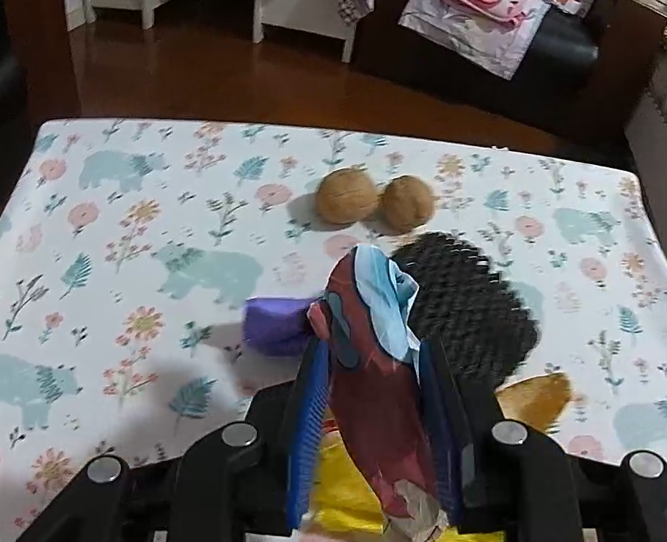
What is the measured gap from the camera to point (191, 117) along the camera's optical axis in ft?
3.952

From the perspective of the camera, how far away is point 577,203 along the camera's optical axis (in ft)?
1.075

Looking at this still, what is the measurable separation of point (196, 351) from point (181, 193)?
11.9cm

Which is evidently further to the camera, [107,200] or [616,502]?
[107,200]

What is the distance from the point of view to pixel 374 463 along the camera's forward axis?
0.119 meters

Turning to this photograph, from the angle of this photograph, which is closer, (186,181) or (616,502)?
(616,502)

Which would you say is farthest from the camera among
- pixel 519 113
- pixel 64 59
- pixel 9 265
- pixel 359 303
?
pixel 519 113

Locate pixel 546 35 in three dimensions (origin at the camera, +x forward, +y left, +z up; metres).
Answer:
(1.082, -0.611, 0.682)

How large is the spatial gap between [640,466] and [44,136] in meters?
0.398

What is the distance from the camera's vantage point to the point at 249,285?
251 millimetres

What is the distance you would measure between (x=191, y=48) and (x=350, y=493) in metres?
1.689

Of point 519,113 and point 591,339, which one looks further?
point 519,113

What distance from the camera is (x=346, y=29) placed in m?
1.365

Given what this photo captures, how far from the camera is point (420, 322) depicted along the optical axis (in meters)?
0.189

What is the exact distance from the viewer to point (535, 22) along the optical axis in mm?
1073

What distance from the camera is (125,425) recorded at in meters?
0.192

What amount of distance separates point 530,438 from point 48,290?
0.847 ft

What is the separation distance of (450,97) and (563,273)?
1217 mm

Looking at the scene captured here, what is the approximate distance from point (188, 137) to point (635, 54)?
132.1cm

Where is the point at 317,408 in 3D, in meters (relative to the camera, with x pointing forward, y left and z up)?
(0.104, 0.004, -0.033)

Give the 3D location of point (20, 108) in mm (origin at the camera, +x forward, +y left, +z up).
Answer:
(775, 702, 336)

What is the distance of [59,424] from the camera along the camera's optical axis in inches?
7.26

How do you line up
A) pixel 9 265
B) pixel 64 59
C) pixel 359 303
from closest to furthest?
pixel 359 303 → pixel 9 265 → pixel 64 59
